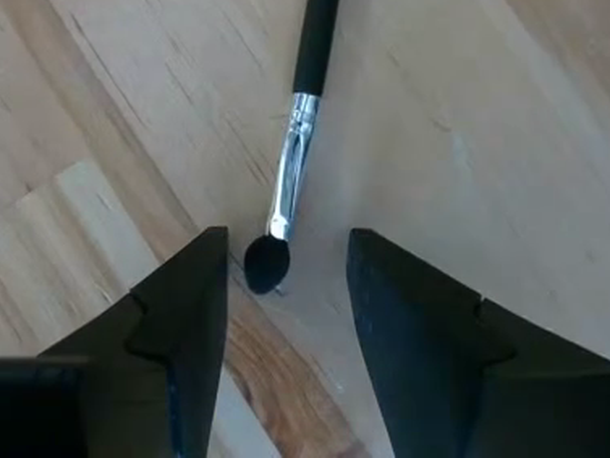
What's the camera's distance to the metal ferrule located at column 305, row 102?
1. 11cm 2. 19cm 3. 6cm 4. 34cm
Answer: 1
Check whether the end effector's approach axis comes within 2cm of the metal ferrule.
1. No 2. Yes
Answer: 1
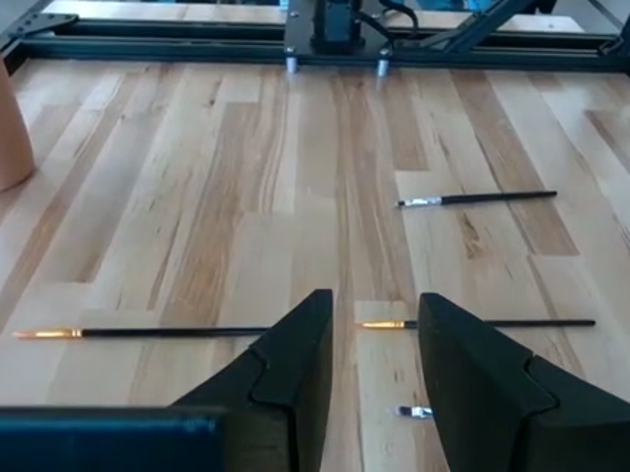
What's the camera's distance to the thin black paintbrush located at column 510, row 196?
1. 82cm 2. 40cm
Answer: 2
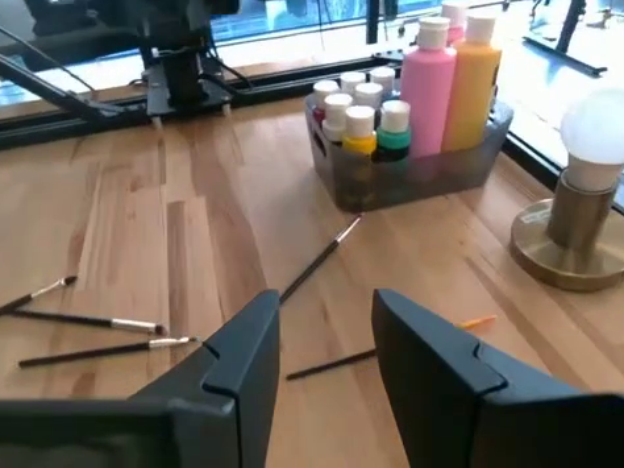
What's the camera's distance to the grey tray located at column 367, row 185?
1. 43cm 2. 90cm 3. 20cm 4. 10cm
Answer: 1
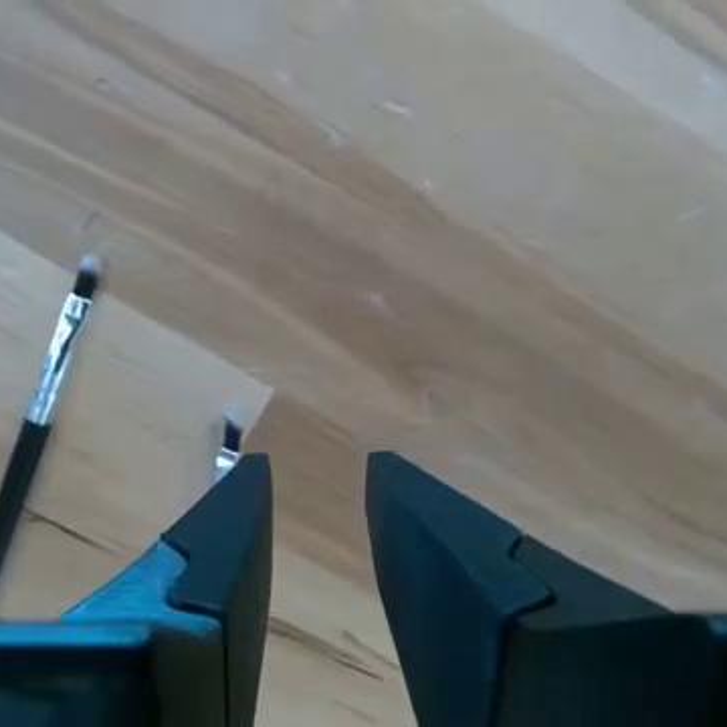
What's the camera's distance to the thin black paintbrush located at column 37, row 425?
1. 29cm 2. 15cm
Answer: 2
